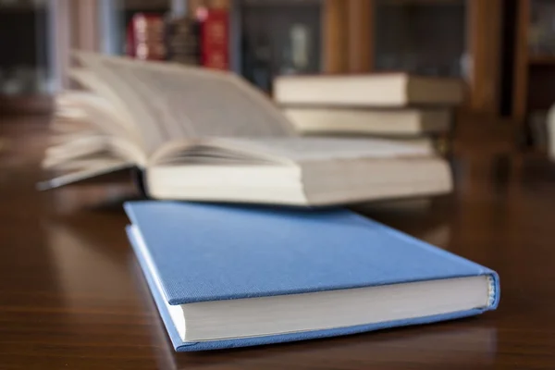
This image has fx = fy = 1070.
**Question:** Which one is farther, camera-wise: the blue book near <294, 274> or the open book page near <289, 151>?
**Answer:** the open book page

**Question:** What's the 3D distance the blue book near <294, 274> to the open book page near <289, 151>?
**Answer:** about 20.7 cm

